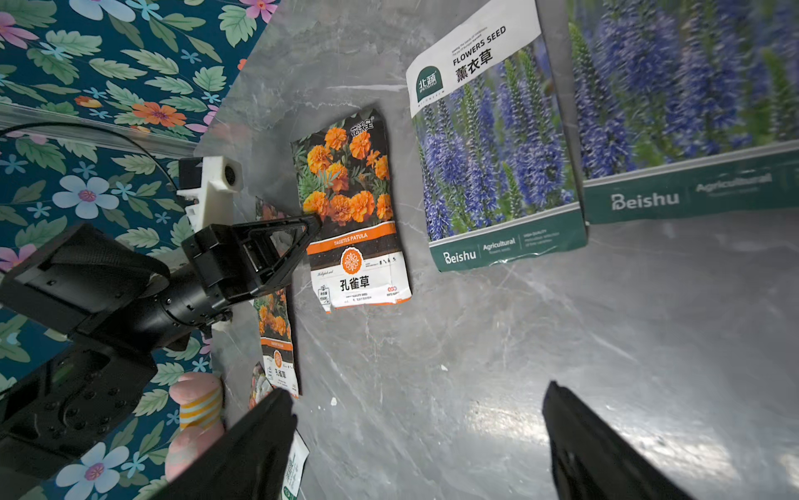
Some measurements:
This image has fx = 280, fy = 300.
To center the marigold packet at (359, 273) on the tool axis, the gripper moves 0.05 meters left and 0.06 meters down.
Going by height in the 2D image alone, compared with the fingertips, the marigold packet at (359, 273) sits higher.
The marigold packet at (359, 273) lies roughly 0.19 meters from the fingertips.
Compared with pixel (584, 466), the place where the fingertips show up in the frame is higher.
